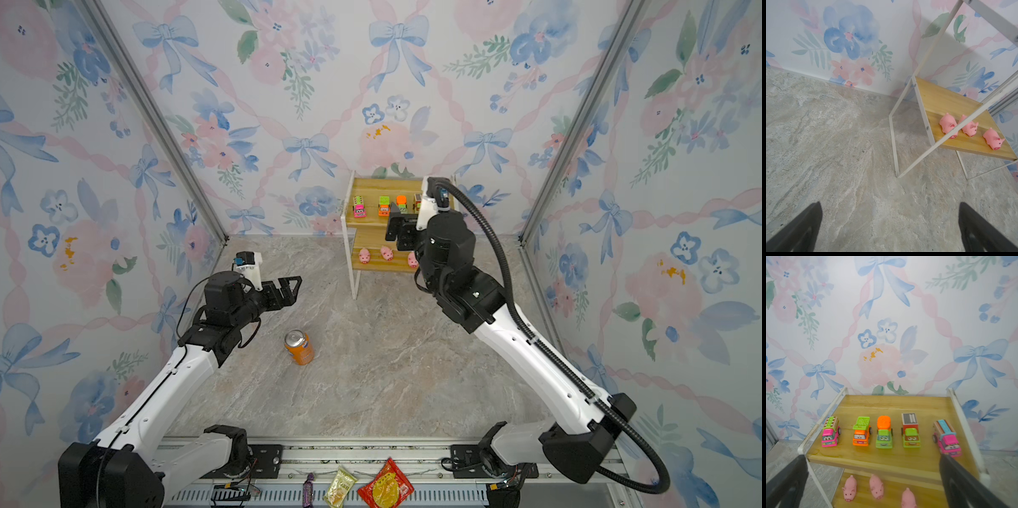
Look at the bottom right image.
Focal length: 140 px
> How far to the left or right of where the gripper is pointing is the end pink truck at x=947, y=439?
Right: 11.7 centimeters.
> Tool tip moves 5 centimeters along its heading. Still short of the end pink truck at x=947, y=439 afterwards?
Yes.
